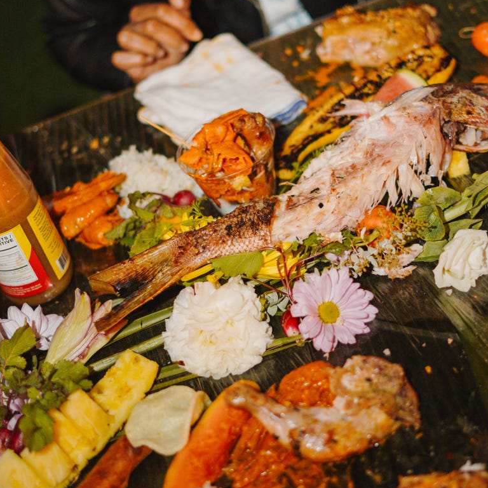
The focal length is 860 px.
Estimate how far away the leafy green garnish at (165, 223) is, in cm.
72.2
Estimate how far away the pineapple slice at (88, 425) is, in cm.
58.7
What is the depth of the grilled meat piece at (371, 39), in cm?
83.7
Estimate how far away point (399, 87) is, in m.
0.77
